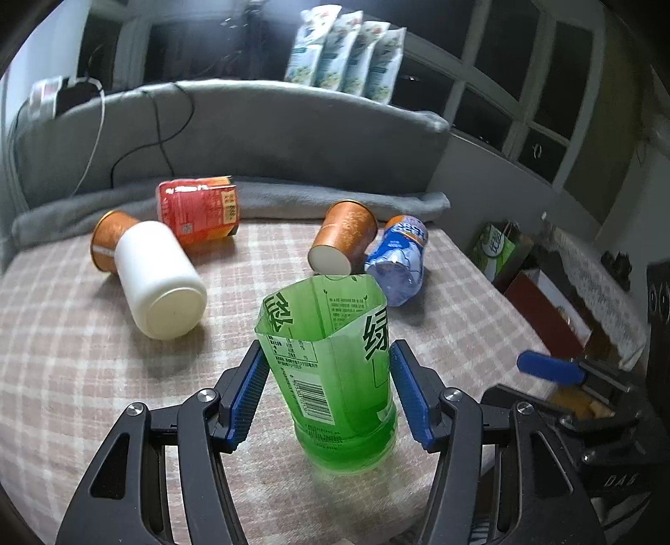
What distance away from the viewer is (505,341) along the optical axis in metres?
0.274

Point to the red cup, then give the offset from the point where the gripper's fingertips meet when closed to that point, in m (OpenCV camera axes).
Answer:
(197, 214), offset (-0.143, -0.104, 0.116)

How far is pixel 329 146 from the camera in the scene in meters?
0.369

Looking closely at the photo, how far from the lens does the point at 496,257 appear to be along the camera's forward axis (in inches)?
24.18

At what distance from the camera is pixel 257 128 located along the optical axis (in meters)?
0.314

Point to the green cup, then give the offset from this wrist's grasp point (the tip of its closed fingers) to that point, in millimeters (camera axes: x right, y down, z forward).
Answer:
(331, 369), offset (1, -1, -39)

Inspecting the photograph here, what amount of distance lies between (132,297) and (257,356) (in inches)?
5.28

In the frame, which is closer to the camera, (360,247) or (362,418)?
(362,418)

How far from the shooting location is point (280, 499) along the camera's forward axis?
12.3 centimetres

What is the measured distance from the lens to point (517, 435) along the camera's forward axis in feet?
0.170

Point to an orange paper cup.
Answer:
[107,243]

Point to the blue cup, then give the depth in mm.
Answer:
[398, 260], 247 mm

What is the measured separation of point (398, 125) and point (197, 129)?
0.319 metres

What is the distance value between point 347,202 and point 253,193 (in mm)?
135

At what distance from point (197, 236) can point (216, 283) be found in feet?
0.198

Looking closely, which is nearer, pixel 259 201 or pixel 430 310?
pixel 430 310

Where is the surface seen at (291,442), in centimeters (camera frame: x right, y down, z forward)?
(-2.8, 11.7, 15.8)

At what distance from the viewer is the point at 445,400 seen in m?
0.073

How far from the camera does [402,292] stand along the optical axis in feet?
0.851

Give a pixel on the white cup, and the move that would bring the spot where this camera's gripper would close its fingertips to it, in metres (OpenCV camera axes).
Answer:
(157, 281), offset (-0.124, -0.033, 0.026)

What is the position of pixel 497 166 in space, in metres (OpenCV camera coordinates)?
(0.417, -0.281, 0.498)
